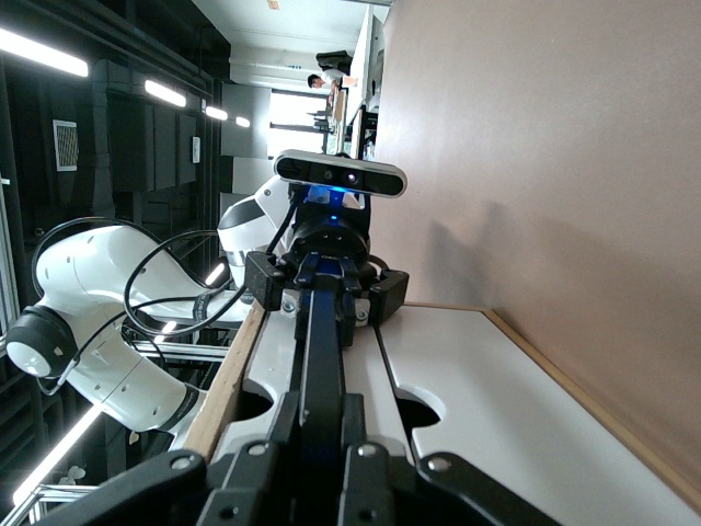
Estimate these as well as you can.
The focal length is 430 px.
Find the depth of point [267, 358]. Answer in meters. 0.238
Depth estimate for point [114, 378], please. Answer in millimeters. 668
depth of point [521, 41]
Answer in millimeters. 362
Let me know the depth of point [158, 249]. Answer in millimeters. 502
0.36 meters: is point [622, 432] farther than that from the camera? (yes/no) no
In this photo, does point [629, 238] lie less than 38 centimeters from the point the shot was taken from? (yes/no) yes
